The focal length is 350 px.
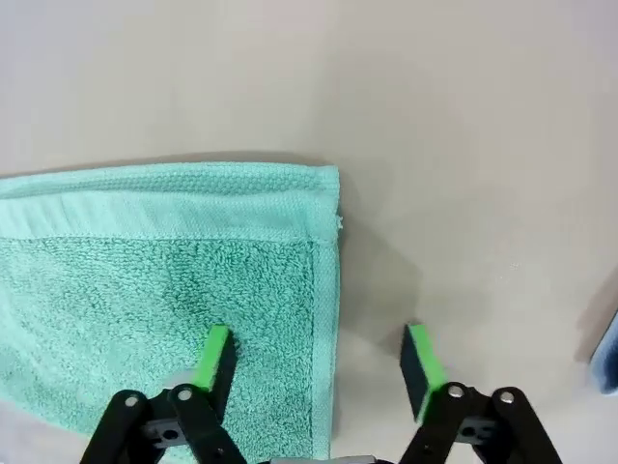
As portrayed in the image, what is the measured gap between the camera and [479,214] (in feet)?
0.406

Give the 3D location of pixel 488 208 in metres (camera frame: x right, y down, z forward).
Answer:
(0.069, -0.011, 0.123)

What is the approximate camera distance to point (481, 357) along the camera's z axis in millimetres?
154

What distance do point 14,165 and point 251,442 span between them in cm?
19.0

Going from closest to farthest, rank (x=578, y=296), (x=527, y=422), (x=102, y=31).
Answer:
(x=527, y=422) → (x=102, y=31) → (x=578, y=296)

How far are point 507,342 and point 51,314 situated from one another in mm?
236

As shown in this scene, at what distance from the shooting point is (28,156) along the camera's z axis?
4.73 inches

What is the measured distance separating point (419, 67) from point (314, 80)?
0.036 meters

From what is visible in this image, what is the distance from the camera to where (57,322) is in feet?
0.488

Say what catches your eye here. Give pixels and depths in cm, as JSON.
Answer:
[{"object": "green towel", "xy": [165, 280], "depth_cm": 13.3}]

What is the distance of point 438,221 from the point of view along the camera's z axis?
0.126m

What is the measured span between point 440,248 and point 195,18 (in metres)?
0.124

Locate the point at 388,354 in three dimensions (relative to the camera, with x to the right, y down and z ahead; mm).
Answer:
(37, 54, 154)

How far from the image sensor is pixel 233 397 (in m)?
0.156

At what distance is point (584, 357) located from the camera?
15.6 cm

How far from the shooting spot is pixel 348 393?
0.166 m

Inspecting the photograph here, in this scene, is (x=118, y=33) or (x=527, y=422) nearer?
(x=527, y=422)

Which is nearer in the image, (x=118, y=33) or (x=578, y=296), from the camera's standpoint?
(x=118, y=33)
